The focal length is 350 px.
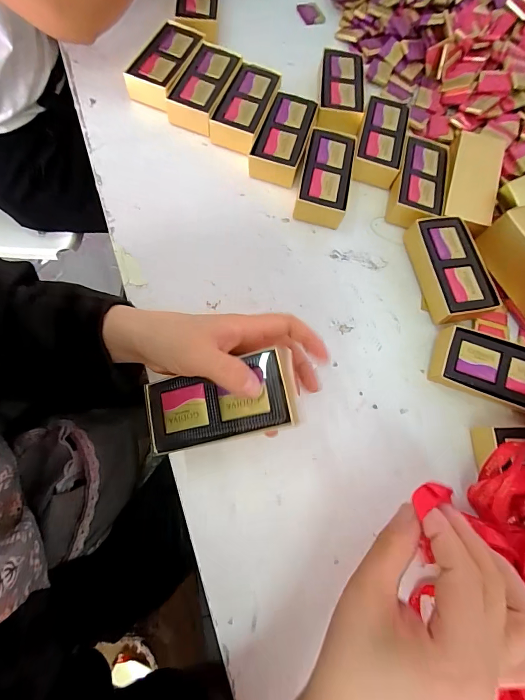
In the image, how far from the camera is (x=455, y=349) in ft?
1.107

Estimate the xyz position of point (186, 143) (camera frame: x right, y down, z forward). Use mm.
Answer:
(-95, -259, 436)

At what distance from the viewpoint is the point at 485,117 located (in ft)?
1.508

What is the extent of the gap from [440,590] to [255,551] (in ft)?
0.539

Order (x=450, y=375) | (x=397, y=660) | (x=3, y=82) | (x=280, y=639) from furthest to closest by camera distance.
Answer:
(x=3, y=82)
(x=450, y=375)
(x=280, y=639)
(x=397, y=660)

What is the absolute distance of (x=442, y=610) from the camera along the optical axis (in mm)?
159

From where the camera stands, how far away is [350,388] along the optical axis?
346 mm

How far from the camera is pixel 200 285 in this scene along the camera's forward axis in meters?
0.365

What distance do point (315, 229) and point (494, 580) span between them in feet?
1.134

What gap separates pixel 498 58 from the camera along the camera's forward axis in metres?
0.477

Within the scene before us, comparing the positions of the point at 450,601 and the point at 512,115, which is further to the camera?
the point at 512,115

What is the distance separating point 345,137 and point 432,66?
0.235 metres

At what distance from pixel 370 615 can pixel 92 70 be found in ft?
2.051

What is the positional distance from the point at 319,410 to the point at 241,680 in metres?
0.216

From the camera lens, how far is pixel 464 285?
1.183 ft

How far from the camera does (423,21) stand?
1.636ft

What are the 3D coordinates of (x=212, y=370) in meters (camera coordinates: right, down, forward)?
(-0.032, 0.013, 0.223)

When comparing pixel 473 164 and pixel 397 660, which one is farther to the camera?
pixel 473 164

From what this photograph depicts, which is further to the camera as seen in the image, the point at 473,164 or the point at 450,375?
the point at 473,164

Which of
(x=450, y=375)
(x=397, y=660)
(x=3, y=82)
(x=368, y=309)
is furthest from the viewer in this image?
(x=3, y=82)

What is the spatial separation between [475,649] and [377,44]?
68.9 centimetres

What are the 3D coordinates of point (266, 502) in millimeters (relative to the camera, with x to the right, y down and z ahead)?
(4, 133, 304)

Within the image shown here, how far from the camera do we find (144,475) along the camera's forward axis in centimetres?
41.9
